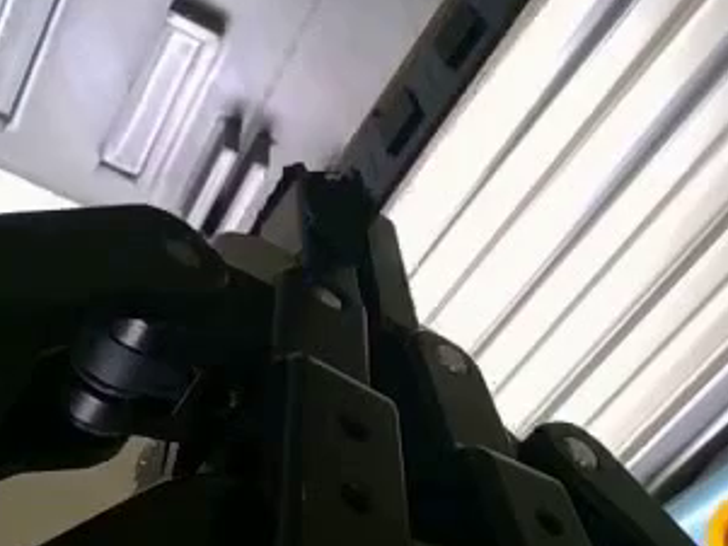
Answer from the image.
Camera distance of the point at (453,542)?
9.4 cm
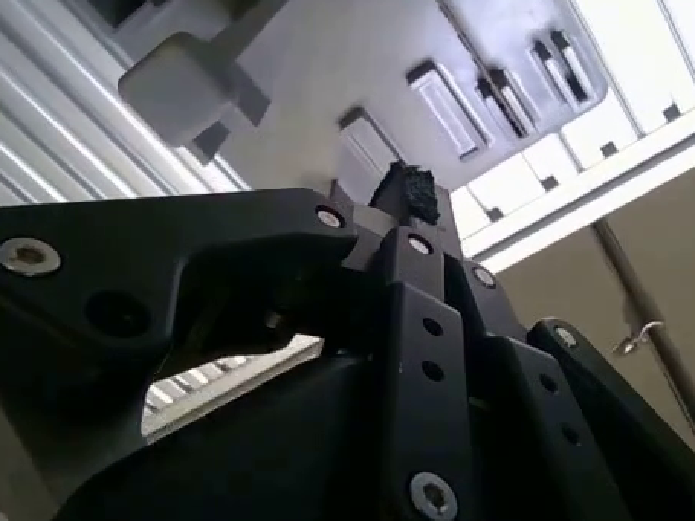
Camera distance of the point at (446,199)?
15.2 cm
